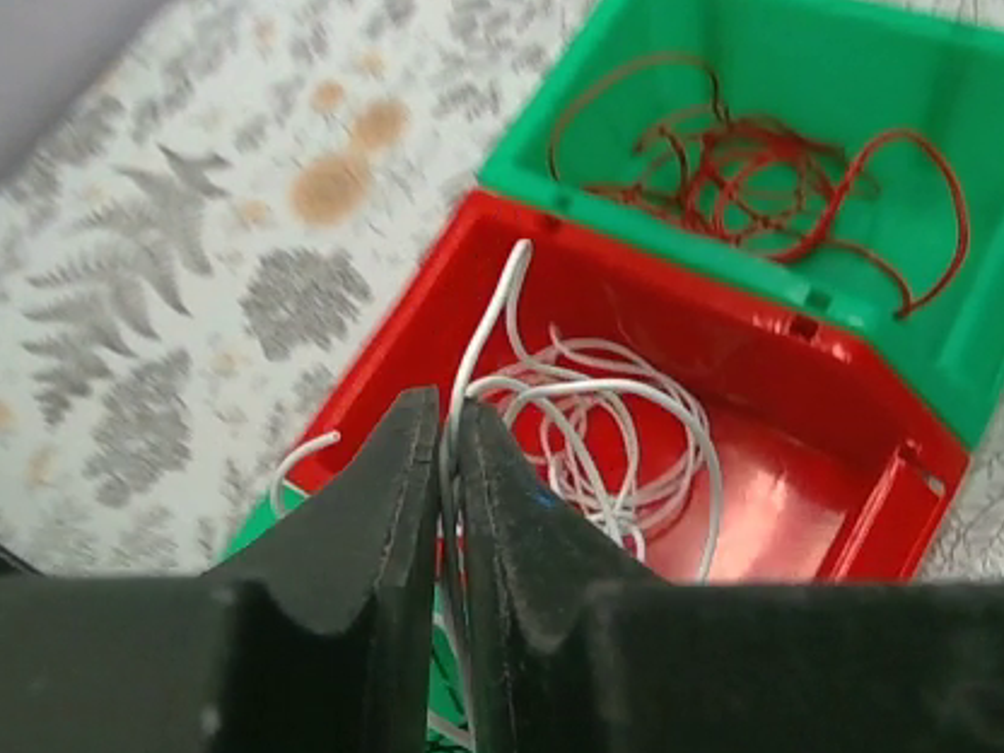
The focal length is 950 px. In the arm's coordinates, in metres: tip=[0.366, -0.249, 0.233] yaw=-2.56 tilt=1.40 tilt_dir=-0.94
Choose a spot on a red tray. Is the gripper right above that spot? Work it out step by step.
Red tray: at (845, 471)
Where the gripper would land: (616, 652)
Offset right in the image ≈ 0.083 m
Offset up in the image ≈ 0.054 m
Image right, in the arm's axes = (cos(yaw), sin(yaw)) = (cos(-2.56), sin(-2.56)) = (-0.836, -0.549)
Image up, in the arm's axes = (-sin(yaw), cos(yaw)) = (0.549, -0.836)
Move = offset right × image right + offset up × image up = 0.083 × (-0.836, -0.549) + 0.054 × (0.549, -0.836) = (-0.040, -0.091) m
Goal = tip + move = (0.366, -0.249) + (-0.040, -0.091) = (0.326, -0.340) m
Distance to move = √((-0.040)² + (-0.091)²) = 0.099 m
Lined up (within 0.02 m)? 0.099 ≥ 0.02, so no
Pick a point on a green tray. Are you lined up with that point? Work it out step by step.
Green tray: at (845, 68)
Where the gripper would land: (616, 652)
Offset right in the image ≈ 0.104 m
Offset up in the image ≈ 0.187 m
Image right, in the arm's axes = (cos(yaw), sin(yaw)) = (cos(-2.56), sin(-2.56)) = (-0.836, -0.549)
Image up, in the arm's axes = (-sin(yaw), cos(yaw)) = (0.549, -0.836)
Move = offset right × image right + offset up × image up = 0.104 × (-0.836, -0.549) + 0.187 × (0.549, -0.836) = (0.016, -0.213) m
Goal = tip + move = (0.366, -0.249) + (0.016, -0.213) = (0.382, -0.462) m
Distance to move = √(0.016² + (-0.213)²) = 0.214 m
Lined up (within 0.02 m)? 0.214 ≥ 0.02, so no
